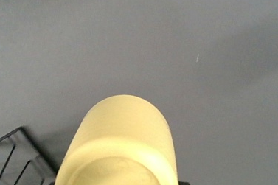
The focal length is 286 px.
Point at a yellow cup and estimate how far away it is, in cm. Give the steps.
Position in the image: (119, 172)
Endpoints: (56, 177), (177, 177)
Size in pixels = 177 - 56 = 121 px
Actual size ≈ 5.5 cm
Depth = focal length × actual size / size in pixels = 286 × 5.5 / 121 = 13.0 cm
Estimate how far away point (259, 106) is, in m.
0.461
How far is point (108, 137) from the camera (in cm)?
12.7
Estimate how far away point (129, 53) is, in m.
0.427
